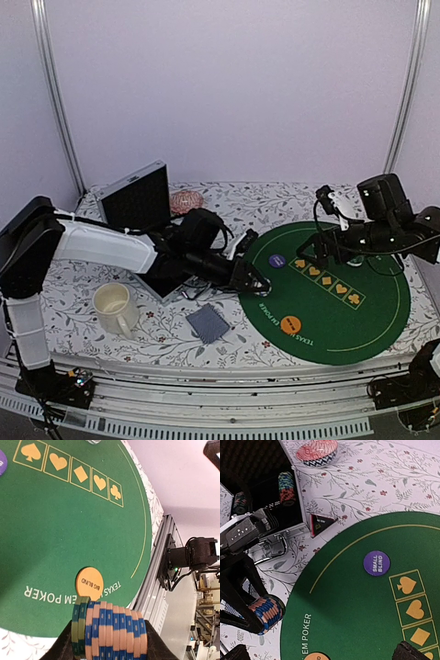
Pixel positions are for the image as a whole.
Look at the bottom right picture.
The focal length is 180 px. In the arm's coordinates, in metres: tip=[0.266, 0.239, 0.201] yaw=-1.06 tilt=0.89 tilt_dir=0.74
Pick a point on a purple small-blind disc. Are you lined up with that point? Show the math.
Purple small-blind disc: pixel (376, 562)
Going straight down, the gripper lands at: (354, 643)
Offset right in the picture ≈ 0.049 m
Offset up in the picture ≈ 0.133 m
Picture right, in the arm's axes = (cos(yaw), sin(yaw)) = (cos(-1.06), sin(-1.06)) = (0.489, -0.872)
Picture up, in the arm's axes = (-sin(yaw), cos(yaw)) = (0.872, 0.489)
Move = offset right * picture right + offset up * picture up = 0.049 * (0.489, -0.872) + 0.133 * (0.872, 0.489) = (0.140, 0.022) m
Target = tip + move = (0.266, 0.239) + (0.140, 0.022) = (0.406, 0.261) m
Distance to move = sqrt(0.140^2 + 0.022^2) = 0.142 m
Lined up (within 0.02 m)? 0.142 >= 0.02, so no
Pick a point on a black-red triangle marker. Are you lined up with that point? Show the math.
Black-red triangle marker: pixel (321, 523)
Going straight down, the gripper lands at: (354, 643)
Offset right in the picture ≈ -0.048 m
Offset up in the picture ≈ 0.237 m
Picture right, in the arm's axes = (cos(yaw), sin(yaw)) = (cos(-1.06), sin(-1.06)) = (0.489, -0.872)
Picture up, in the arm's axes = (-sin(yaw), cos(yaw)) = (0.872, 0.489)
Move = offset right * picture right + offset up * picture up = -0.048 * (0.489, -0.872) + 0.237 * (0.872, 0.489) = (0.183, 0.158) m
Target = tip + move = (0.266, 0.239) + (0.183, 0.158) = (0.449, 0.397) m
Distance to move = sqrt(0.183^2 + 0.158^2) = 0.242 m
Lined up (within 0.02 m)? 0.242 >= 0.02, so no
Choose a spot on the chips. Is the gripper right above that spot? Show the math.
Chips: pixel (265, 613)
Going straight down, the gripper lands at: (354, 643)
Offset right in the picture ≈ -0.086 m
Offset up in the picture ≈ 0.038 m
Picture right, in the arm's axes = (cos(yaw), sin(yaw)) = (cos(-1.06), sin(-1.06)) = (0.489, -0.872)
Picture up, in the arm's axes = (-sin(yaw), cos(yaw)) = (0.872, 0.489)
Move = offset right * picture right + offset up * picture up = -0.086 * (0.489, -0.872) + 0.038 * (0.872, 0.489) = (-0.009, 0.094) m
Target = tip + move = (0.266, 0.239) + (-0.009, 0.094) = (0.257, 0.333) m
Distance to move = sqrt((-0.009)^2 + 0.094^2) = 0.094 m
Lined up (within 0.02 m)? 0.094 >= 0.02, so no
